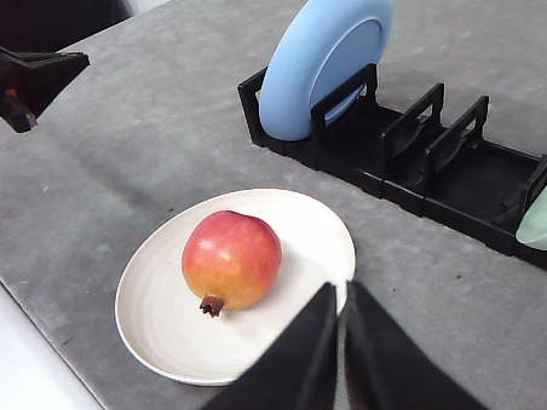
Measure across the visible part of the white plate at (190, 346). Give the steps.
Real span ≈ 20.2 cm
Edges: (127, 348), (335, 214)
Apparent span = sqrt((335 - 127)^2 + (348 - 214)^2) = 247 px
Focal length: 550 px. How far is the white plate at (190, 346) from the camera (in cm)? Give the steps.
Depth = focal length * real span / apparent span = 550 * 20.2 / 247 = 45.0 cm
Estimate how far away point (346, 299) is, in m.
0.113
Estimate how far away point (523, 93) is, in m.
0.654
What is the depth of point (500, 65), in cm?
70.6
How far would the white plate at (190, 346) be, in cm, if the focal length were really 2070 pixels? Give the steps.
Depth = focal length * real span / apparent span = 2070 * 20.2 / 247 = 169.3 cm
